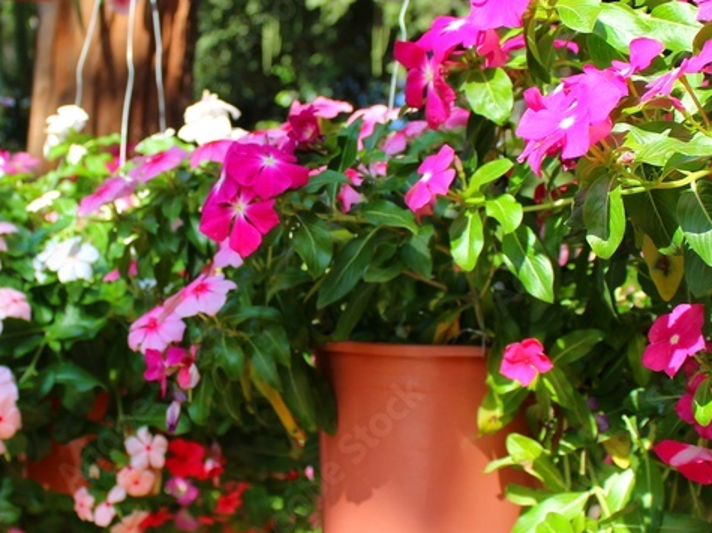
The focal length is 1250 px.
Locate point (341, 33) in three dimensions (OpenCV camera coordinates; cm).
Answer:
(-7, -109, 583)

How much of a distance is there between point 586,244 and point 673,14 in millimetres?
241

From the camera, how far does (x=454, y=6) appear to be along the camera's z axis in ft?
17.3

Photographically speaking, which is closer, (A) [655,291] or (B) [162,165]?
(A) [655,291]

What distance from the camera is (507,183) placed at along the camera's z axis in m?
1.11

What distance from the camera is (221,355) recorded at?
3.55 feet

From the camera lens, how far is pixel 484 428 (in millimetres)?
1102

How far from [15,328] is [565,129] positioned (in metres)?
0.79

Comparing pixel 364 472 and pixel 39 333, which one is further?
pixel 39 333

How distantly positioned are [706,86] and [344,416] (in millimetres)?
440

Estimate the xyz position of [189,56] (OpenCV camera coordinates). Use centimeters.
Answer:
(-32, -40, 237)

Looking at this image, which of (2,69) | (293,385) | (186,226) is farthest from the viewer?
(2,69)

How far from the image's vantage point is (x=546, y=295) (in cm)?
96

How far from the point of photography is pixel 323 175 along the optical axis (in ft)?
3.52

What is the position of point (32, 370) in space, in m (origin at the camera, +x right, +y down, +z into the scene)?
(-0.36, 0.12, 1.39)

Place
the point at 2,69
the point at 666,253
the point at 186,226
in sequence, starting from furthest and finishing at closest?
the point at 2,69 → the point at 186,226 → the point at 666,253

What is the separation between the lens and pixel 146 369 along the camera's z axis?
128 centimetres

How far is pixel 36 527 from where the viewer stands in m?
1.58

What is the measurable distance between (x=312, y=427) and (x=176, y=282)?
281 millimetres

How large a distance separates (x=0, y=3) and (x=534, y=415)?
2023 mm

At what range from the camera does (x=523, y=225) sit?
1.03m

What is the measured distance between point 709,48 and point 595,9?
0.10m

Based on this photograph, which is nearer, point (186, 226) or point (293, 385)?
point (293, 385)
